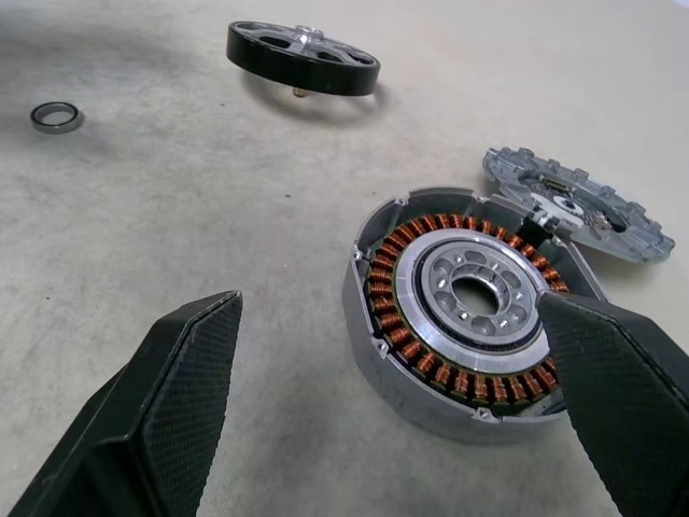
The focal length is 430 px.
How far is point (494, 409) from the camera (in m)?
0.126
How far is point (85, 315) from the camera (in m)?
0.138
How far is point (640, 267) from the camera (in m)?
0.202
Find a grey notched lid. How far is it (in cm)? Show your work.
Location: (582, 210)
Opposite edges: (486, 154), (665, 258)
Size in pixels = sqrt((665 - 486)^2 + (258 - 154)^2) = 207 px
Real size: about 9.2 cm
Distance from the camera = focal length * real size / size in pixels = 430 * 9.2 / 207 = 19.1 cm
